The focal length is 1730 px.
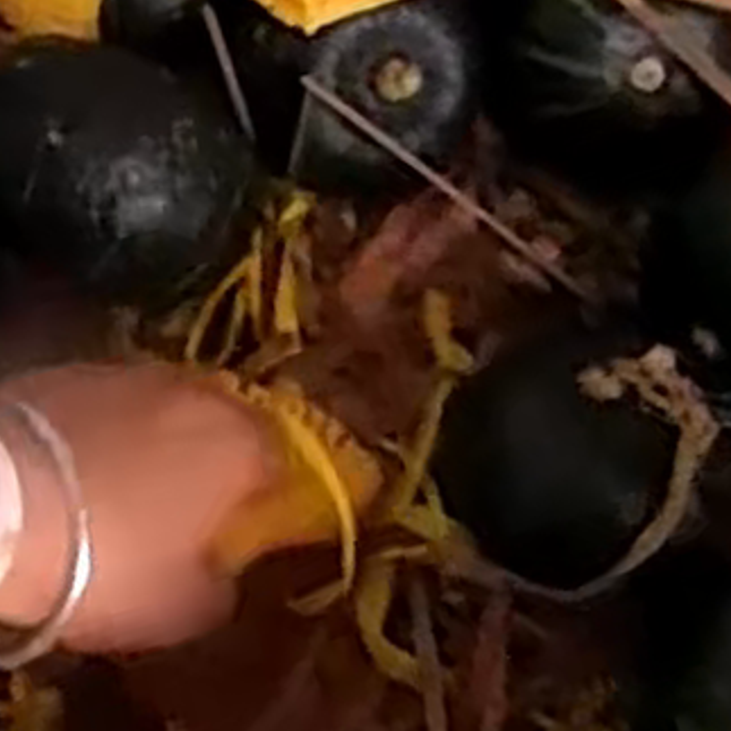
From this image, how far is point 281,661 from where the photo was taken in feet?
1.785

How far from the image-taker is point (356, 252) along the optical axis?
0.610m

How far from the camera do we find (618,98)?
591 millimetres

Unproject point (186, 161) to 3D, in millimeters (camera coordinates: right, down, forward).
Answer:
(-53, -61, 519)

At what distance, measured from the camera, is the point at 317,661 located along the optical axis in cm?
54.3

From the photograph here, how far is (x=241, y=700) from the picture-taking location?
54.1 cm

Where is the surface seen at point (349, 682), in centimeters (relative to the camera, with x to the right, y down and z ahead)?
(-0.5, 9.8, 53.7)

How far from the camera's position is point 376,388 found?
1.876ft

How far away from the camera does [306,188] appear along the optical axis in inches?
23.73

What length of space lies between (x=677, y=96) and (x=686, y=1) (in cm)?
3.4

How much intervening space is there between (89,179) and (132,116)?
0.042 meters

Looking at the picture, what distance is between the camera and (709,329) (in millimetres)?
542

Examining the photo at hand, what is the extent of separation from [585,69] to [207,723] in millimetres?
248

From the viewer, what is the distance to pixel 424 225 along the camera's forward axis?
614 mm

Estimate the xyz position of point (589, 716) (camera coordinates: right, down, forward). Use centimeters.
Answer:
(6.8, 10.7, 53.0)

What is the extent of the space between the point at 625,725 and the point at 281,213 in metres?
0.205
